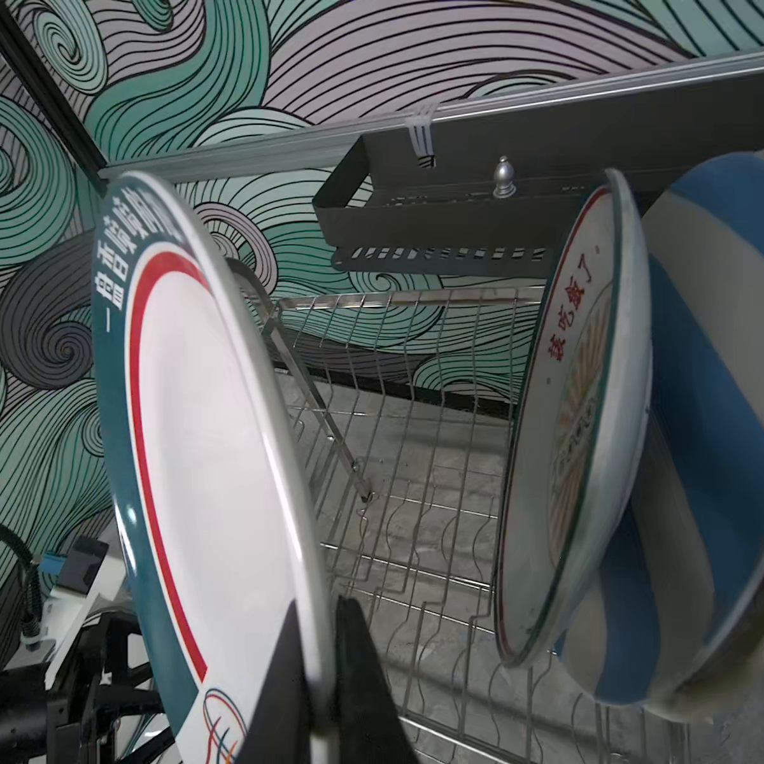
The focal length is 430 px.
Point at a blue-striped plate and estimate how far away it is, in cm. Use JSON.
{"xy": [731, 226], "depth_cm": 14.2}
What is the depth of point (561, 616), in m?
0.133
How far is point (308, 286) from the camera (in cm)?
68.8
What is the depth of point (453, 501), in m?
0.567
